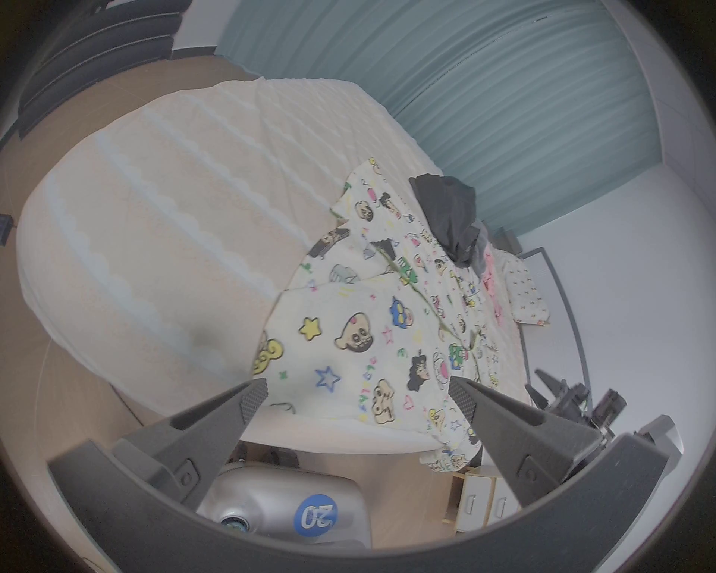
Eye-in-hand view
I want to know how far the point at (447, 121) is from the point at (394, 275). Measure in inches. Answer in JSON.
Answer: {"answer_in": 61.9}
Determine whether the point at (420, 335) or the point at (186, 221) is closer to the camera. Answer in JSON.
Answer: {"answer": "point at (186, 221)"}
distance camera the point at (352, 362)
Measure in inches. Answer in JSON.
Answer: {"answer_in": 7.6}
Depth check: which is nearer the camera, the point at (447, 121) or the point at (388, 395)? Answer in JSON.
Answer: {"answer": "point at (388, 395)"}
